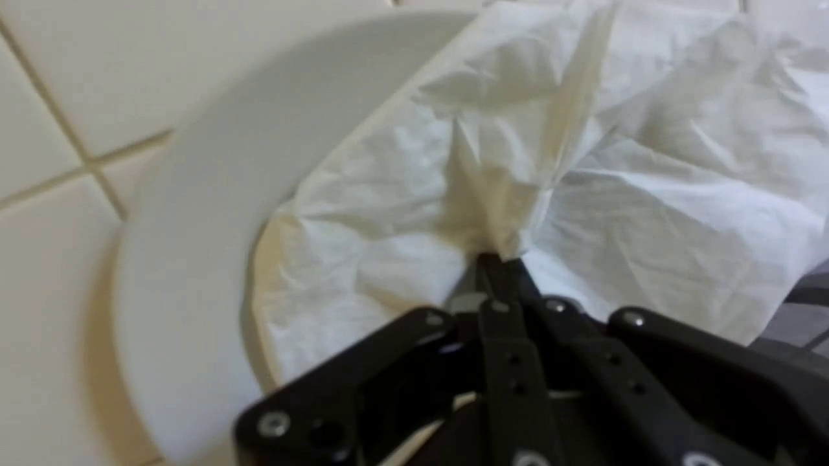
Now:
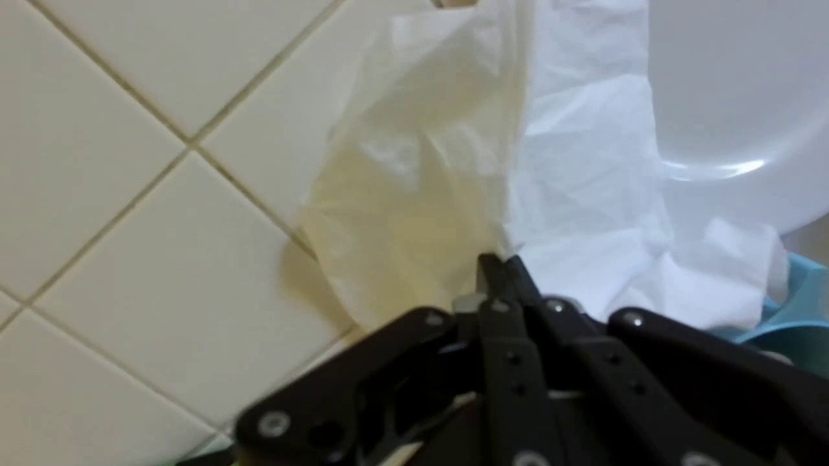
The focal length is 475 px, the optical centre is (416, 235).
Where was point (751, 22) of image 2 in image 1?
hidden
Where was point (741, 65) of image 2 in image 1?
hidden
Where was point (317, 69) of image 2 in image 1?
out of view
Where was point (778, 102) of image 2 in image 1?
hidden
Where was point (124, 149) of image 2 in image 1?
out of view
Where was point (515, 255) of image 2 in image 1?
moved
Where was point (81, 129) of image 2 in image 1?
out of view
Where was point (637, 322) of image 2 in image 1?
on the gripper
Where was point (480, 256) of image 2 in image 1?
moved
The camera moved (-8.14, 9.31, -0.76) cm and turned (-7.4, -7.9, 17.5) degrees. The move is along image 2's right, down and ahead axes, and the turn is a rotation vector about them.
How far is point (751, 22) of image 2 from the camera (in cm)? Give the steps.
Match in image 1: hidden, so can't triangulate
Depth by eye ≈ 19.3 cm
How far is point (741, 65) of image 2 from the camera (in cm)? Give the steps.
Match in image 1: hidden, so can't triangulate
Depth by eye ≈ 19.9 cm
